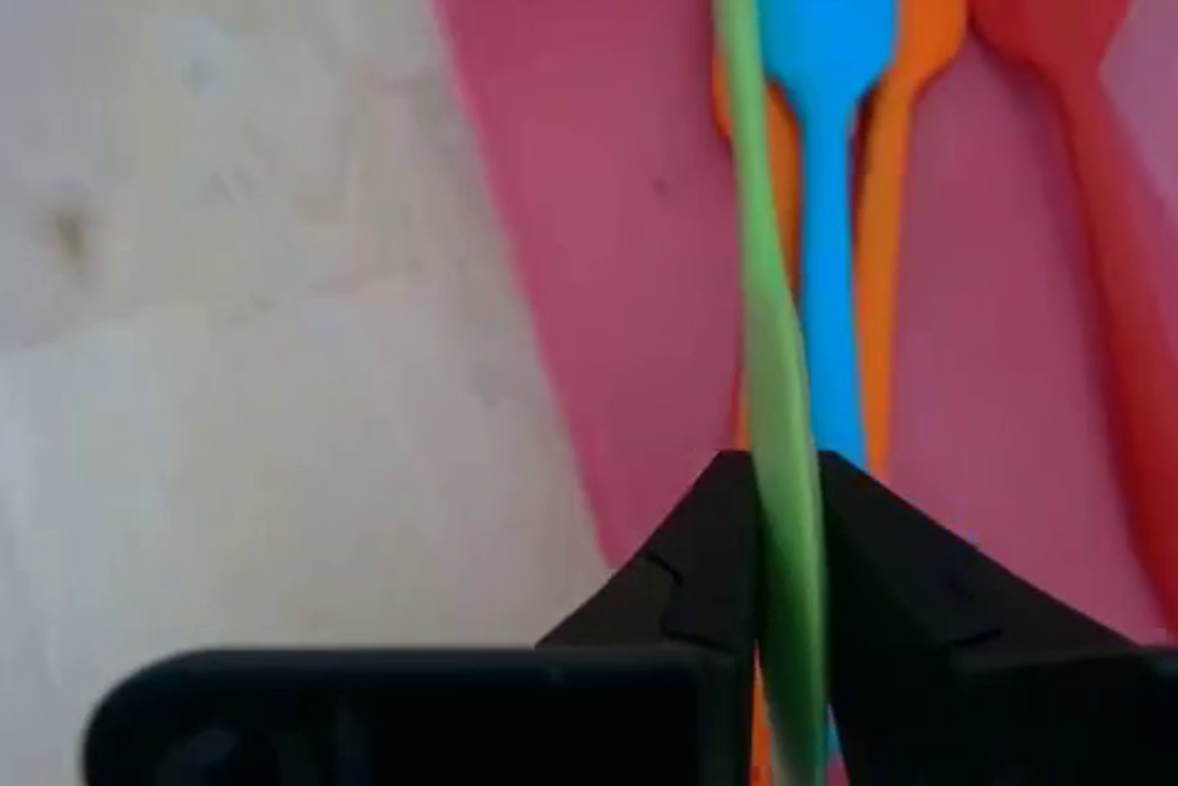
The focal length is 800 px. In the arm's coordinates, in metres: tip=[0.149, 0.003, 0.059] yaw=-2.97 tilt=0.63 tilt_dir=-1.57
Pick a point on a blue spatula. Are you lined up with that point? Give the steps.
Blue spatula: pixel (824, 121)
Where the gripper would land if lowered straight down: (703, 512)
Offset right in the picture ≈ 0.026 m
Offset up in the picture ≈ 0.090 m
Picture right, in the arm's axes = (cos(yaw), sin(yaw)) = (cos(-2.97), sin(-2.97)) = (-0.985, -0.171)
Picture up, in the arm's axes = (-sin(yaw), cos(yaw)) = (0.171, -0.985)
Move = offset right × picture right + offset up × picture up = 0.026 × (-0.985, -0.171) + 0.090 × (0.171, -0.985) = (-0.010, -0.093) m
New position = tip + move = (0.149, 0.003) + (-0.010, -0.093) = (0.139, -0.090) m
Distance to move = √((-0.010)² + (-0.093)²) = 0.094 m
Lined up (within 0.02 m)? 0.094 ≥ 0.02, so no
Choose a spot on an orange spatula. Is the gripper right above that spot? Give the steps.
Orange spatula: pixel (900, 99)
Where the gripper would land if lowered straight down: (703, 512)
Offset right in the picture ≈ 0.049 m
Offset up in the picture ≈ 0.103 m
Picture right, in the arm's axes = (cos(yaw), sin(yaw)) = (cos(-2.97), sin(-2.97)) = (-0.985, -0.171)
Picture up, in the arm's axes = (-sin(yaw), cos(yaw)) = (0.171, -0.985)
Move = offset right × picture right + offset up × picture up = 0.049 × (-0.985, -0.171) + 0.103 × (0.171, -0.985) = (-0.031, -0.110) m
New position = tip + move = (0.149, 0.003) + (-0.031, -0.110) = (0.118, -0.107) m
Distance to move = √((-0.031)² + (-0.110)²) = 0.114 m
Lined up (within 0.02 m)? 0.114 ≥ 0.02, so no
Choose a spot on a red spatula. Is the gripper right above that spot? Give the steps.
Red spatula: pixel (1107, 193)
Where the gripper would land if lowered straight down: (703, 512)
Offset right in the picture ≈ 0.108 m
Offset up in the picture ≈ 0.085 m
Picture right, in the arm's axes = (cos(yaw), sin(yaw)) = (cos(-2.97), sin(-2.97)) = (-0.985, -0.171)
Picture up, in the arm's axes = (-sin(yaw), cos(yaw)) = (0.171, -0.985)
Move = offset right × picture right + offset up × picture up = 0.108 × (-0.985, -0.171) + 0.085 × (0.171, -0.985) = (-0.092, -0.102) m
New position = tip + move = (0.149, 0.003) + (-0.092, -0.102) = (0.057, -0.099) m
Distance to move = √((-0.092)² + (-0.102)²) = 0.137 m
Lined up (within 0.02 m)? 0.137 ≥ 0.02, so no
